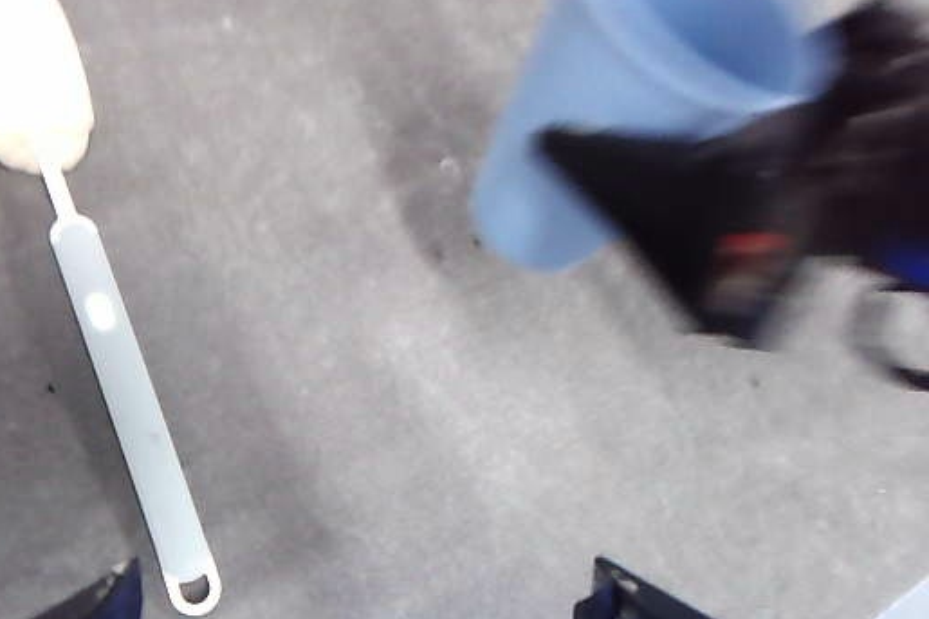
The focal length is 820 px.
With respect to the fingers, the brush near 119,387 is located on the left.
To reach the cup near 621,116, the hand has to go right.
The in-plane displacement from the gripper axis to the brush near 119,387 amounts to 3.9 in left and 1.2 in down.
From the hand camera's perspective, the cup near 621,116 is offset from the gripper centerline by 2.8 in up.
